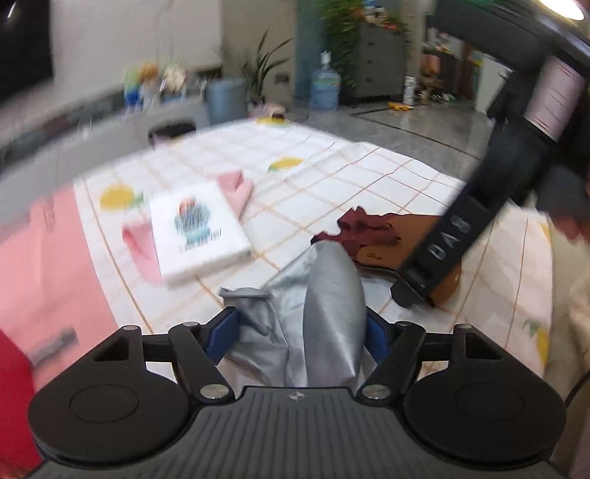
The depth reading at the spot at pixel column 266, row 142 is 39.8cm.
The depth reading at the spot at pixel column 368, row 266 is 18.7cm.
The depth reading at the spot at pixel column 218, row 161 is 34.6cm.
